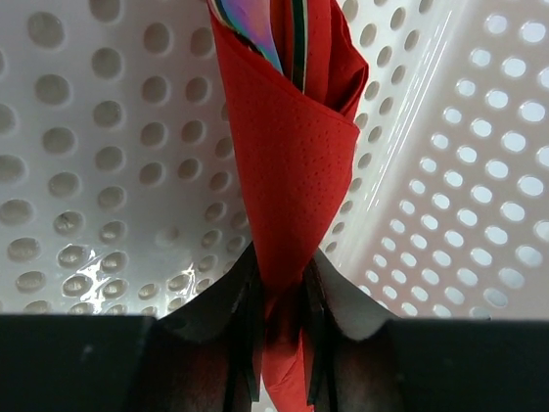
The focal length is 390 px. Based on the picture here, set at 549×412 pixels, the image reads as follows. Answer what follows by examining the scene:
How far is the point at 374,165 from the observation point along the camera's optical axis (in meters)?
0.171

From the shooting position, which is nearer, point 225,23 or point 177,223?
point 225,23

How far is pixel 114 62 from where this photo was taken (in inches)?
3.48

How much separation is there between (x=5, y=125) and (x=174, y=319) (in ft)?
0.185

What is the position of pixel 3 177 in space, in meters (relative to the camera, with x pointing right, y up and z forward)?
(-0.063, 0.007, 0.091)

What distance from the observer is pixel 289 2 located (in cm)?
7.9

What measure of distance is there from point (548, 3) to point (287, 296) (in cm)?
12.5

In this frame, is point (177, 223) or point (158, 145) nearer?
point (158, 145)

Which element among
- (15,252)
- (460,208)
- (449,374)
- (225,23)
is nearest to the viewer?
(449,374)

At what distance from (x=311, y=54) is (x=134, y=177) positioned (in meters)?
0.060

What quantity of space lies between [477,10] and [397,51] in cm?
3.4

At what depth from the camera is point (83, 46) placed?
8.3 centimetres

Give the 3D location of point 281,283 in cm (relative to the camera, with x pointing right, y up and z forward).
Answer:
(0.2, -2.1, 10.6)

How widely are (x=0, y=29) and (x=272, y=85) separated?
5.3 cm

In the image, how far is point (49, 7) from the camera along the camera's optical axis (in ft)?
0.250

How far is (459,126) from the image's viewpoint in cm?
15.0

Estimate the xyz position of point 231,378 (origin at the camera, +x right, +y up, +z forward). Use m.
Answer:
(-0.006, -0.023, 0.053)

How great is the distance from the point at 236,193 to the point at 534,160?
0.107m

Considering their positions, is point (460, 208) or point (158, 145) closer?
point (158, 145)

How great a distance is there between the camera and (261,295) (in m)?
0.106

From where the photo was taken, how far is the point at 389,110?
15.2 centimetres

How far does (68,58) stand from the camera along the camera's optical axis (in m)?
0.083

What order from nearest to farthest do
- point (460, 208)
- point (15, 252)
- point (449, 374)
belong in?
point (449, 374), point (15, 252), point (460, 208)
